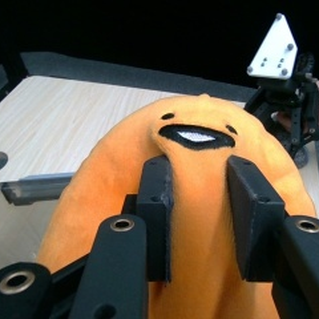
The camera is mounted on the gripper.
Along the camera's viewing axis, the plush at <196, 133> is 12.1cm out.
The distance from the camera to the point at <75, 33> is 140.4cm.
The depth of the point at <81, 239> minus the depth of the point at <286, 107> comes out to -26.2cm.
